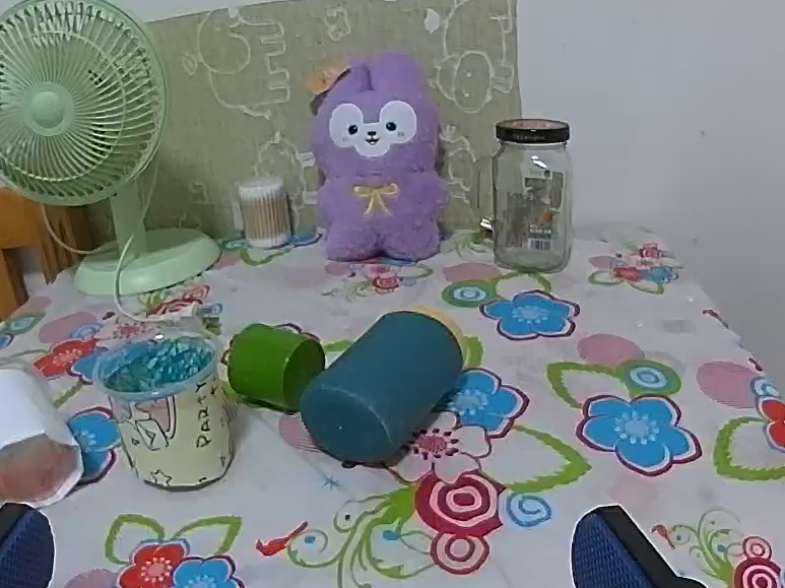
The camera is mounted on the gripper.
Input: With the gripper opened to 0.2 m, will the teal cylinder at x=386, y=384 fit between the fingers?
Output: Yes
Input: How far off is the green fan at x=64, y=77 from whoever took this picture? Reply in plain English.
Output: Somewhere near 0.515 m.
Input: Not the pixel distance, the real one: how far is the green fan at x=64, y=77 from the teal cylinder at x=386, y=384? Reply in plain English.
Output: Around 0.416 m.
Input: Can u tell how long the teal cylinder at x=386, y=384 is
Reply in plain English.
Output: Maybe 0.110 m.
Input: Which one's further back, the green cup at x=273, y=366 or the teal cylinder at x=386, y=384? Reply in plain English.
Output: The green cup, by depth.
